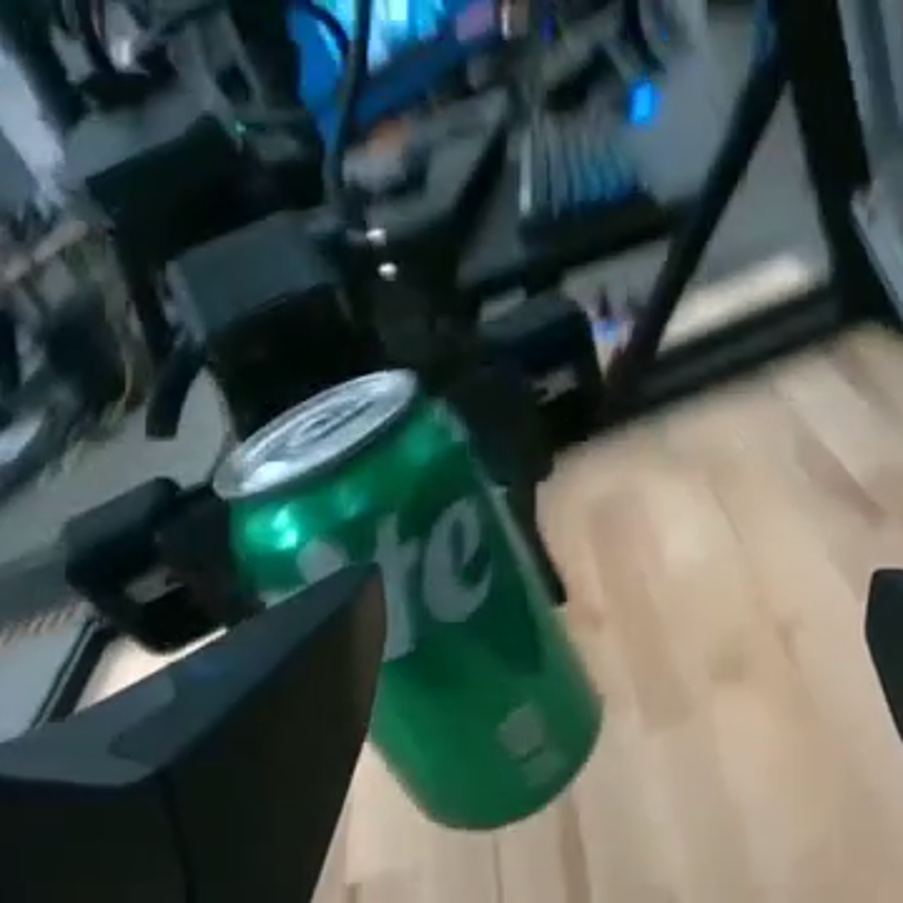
fingertip plane to the green can at pixel column 435, row 603 (centimeters) = 7.2
the green can at pixel column 435, row 603 lateral offset (centimeters) = 3.8 to the left
Gripper-view vertical move to the green can at pixel column 435, row 603 = down
